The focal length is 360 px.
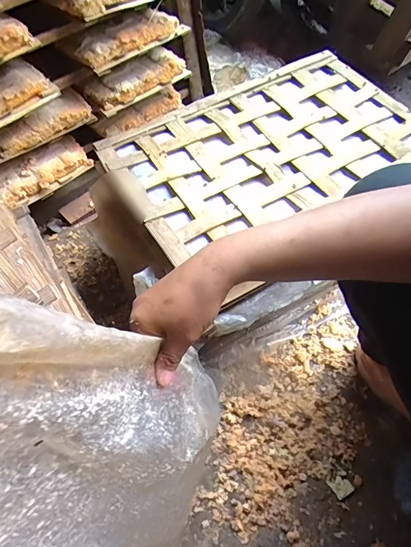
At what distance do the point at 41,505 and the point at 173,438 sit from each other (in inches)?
5.18

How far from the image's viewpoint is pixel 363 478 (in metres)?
0.574

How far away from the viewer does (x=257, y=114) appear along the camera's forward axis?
2.308ft

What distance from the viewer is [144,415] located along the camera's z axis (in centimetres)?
30.3

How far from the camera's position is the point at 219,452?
1.973ft

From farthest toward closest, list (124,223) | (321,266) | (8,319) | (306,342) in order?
(306,342) → (124,223) → (321,266) → (8,319)

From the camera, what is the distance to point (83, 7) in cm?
64.0

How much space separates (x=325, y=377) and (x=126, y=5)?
31.07 inches

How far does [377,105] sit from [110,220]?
544 mm

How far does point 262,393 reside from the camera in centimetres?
64.8

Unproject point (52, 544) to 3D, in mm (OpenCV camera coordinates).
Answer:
(-113, 200, 268)

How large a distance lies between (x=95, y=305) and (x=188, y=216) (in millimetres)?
323

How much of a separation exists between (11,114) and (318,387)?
753mm

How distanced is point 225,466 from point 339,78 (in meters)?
0.773

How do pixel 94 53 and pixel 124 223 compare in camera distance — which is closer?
pixel 124 223

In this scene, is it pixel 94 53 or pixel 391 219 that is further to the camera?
pixel 94 53

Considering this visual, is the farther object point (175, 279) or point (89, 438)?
point (175, 279)

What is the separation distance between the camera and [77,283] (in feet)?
2.588

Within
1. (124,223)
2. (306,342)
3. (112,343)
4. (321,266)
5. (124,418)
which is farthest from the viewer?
(306,342)

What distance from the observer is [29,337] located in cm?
16.9

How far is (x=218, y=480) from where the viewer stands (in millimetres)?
580

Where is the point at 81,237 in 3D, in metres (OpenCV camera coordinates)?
(-0.294, -0.084, 0.856)

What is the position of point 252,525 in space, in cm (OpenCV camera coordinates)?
(7.1, 37.9, 54.5)
